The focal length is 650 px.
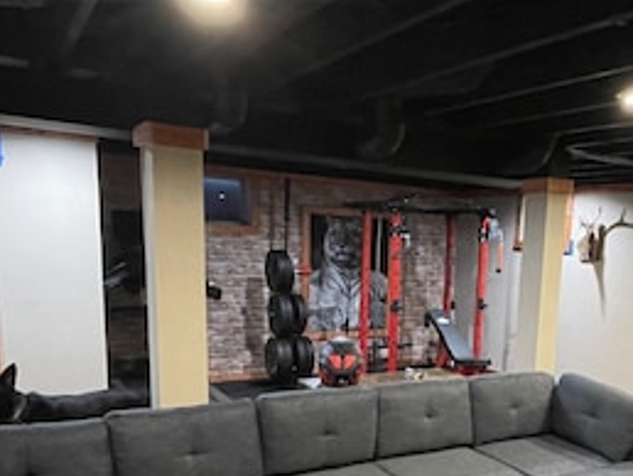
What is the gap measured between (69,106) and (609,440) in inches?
131

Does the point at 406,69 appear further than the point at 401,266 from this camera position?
No

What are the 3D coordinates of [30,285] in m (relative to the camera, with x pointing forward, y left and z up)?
(5.61, 2.10, -0.44)

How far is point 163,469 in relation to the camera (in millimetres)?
2964

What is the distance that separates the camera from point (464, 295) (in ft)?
28.2

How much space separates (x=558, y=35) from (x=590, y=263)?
15.3 feet

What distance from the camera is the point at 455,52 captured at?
2762mm

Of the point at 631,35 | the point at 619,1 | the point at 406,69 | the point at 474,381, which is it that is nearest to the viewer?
the point at 619,1

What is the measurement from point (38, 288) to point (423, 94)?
141 inches

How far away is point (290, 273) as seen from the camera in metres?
6.99

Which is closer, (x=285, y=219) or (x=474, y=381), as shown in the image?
(x=474, y=381)

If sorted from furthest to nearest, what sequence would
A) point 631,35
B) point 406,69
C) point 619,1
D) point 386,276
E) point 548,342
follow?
point 386,276, point 548,342, point 406,69, point 631,35, point 619,1

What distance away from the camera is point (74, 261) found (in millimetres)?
5708

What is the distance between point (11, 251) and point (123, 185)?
1.99 meters

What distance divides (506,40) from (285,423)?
202 centimetres

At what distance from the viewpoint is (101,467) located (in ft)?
9.47

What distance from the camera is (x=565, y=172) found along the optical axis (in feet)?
15.8

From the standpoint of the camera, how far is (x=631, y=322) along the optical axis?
5.83m

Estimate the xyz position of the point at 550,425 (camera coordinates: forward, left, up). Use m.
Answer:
(3.83, -1.50, -1.19)

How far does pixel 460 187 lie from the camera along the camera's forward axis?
8294 millimetres

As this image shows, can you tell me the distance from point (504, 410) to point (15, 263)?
12.7 ft

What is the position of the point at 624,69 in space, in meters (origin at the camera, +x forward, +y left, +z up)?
(2.49, -1.21, 0.66)

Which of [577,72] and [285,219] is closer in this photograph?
[577,72]
